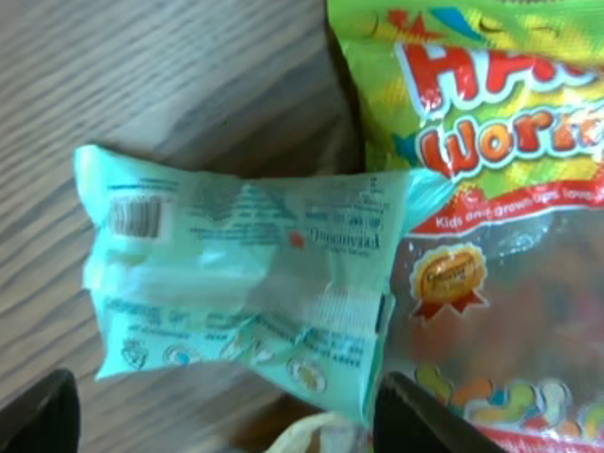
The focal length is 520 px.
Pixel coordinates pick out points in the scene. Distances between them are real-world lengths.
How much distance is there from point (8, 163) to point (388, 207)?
0.469 ft

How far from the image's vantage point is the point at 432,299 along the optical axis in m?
0.183

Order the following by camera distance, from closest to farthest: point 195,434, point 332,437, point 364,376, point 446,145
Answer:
point 364,376, point 446,145, point 332,437, point 195,434

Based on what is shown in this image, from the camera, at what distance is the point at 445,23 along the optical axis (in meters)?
0.181

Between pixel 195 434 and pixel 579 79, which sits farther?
pixel 195 434

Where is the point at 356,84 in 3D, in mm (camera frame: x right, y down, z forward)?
(18, -49, 183)

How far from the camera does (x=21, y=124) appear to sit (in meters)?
0.185

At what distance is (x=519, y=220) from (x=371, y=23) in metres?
0.082

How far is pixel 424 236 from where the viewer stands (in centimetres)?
17.9

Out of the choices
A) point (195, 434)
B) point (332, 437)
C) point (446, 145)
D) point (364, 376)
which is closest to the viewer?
point (364, 376)

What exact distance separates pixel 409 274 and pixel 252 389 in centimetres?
8.7

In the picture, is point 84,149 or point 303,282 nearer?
point 303,282

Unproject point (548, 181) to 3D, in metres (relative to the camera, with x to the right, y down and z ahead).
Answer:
(0.078, -0.015, 0.179)

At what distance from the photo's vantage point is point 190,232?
0.164m

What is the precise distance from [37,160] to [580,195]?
0.191 metres

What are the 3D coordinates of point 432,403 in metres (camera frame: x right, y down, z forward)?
(0.019, 0.026, 0.083)

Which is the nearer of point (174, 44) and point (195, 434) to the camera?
point (174, 44)

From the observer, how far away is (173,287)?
0.166 m

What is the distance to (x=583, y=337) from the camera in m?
0.187

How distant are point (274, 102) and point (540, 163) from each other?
9.1 centimetres

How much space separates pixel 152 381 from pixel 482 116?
0.161 metres

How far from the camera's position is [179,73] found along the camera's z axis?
18.8cm

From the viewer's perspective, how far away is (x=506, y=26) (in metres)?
0.185
